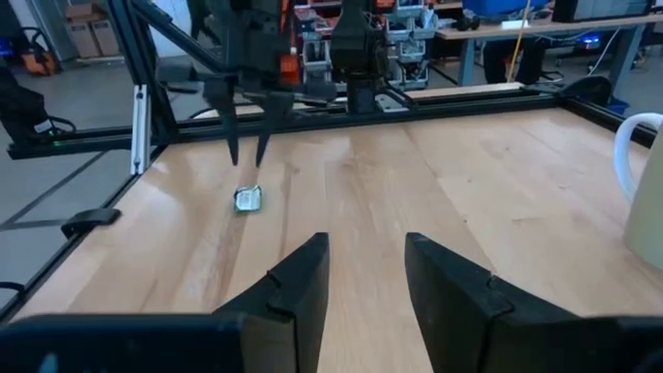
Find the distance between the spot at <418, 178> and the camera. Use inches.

16.9 inches from the camera.

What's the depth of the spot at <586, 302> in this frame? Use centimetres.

It's about 25.1 centimetres away.

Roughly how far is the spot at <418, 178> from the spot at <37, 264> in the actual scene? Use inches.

Somewhere around 16.9 inches.

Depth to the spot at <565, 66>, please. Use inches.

133.2 inches from the camera.

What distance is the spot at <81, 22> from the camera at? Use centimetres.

Approximately 422.4 centimetres.

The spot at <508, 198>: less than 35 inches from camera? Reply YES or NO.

YES.

